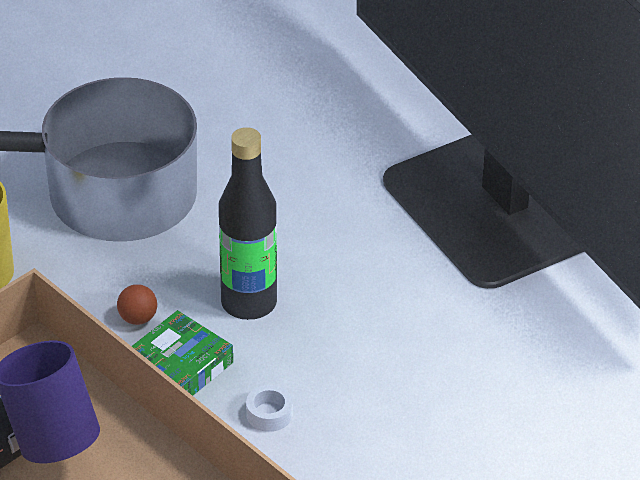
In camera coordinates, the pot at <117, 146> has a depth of 2.80 m.
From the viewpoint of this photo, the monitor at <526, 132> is 2.59 m away.
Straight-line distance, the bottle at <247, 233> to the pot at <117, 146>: 0.34 m.
